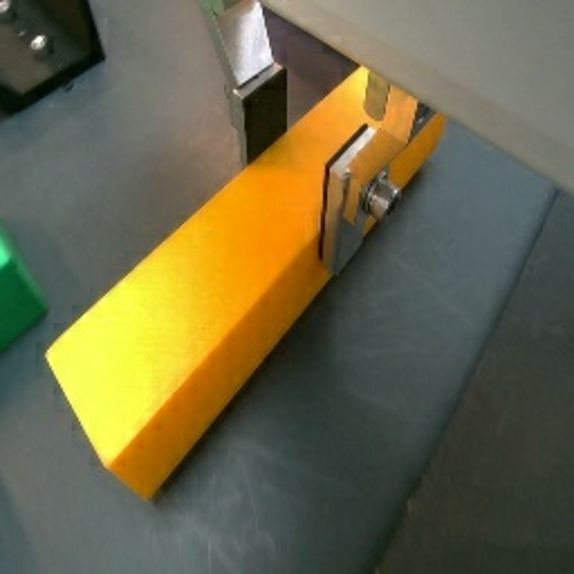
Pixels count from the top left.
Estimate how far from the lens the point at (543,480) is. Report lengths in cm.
10.3 cm
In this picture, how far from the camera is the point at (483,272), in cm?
17.6 cm
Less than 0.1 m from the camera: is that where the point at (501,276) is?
no
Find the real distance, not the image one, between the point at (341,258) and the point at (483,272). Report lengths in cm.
9.3 cm
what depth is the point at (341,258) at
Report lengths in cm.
12.8 cm
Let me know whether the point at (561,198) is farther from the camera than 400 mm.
no
